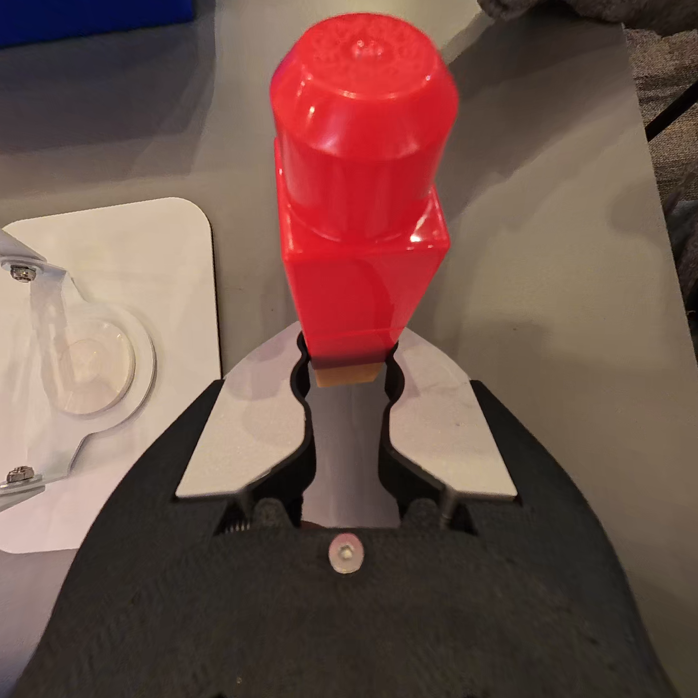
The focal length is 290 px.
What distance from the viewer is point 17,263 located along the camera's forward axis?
180 mm

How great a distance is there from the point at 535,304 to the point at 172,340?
238 mm

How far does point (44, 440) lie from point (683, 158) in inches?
65.35

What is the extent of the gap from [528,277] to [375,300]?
0.16 m

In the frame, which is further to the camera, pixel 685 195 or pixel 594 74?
pixel 685 195

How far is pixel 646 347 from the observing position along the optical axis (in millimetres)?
178

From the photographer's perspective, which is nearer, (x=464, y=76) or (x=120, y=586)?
(x=120, y=586)

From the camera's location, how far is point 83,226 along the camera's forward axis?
20.8 cm

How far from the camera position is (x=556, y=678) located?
37mm

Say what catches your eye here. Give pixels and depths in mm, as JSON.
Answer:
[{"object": "red mega block", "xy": [362, 234], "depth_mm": 51}, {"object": "yellow block", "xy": [345, 377], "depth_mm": 136}]

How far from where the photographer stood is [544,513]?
58 millimetres

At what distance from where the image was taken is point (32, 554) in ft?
0.62

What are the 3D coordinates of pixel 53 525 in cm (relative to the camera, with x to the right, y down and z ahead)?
(-19.0, 11.3, 18.8)

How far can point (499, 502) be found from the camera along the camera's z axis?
61 mm

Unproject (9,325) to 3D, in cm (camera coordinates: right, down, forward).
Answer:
(-23.6, -1.6, 20.3)

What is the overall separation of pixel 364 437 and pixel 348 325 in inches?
4.73

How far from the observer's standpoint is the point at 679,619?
0.533 ft
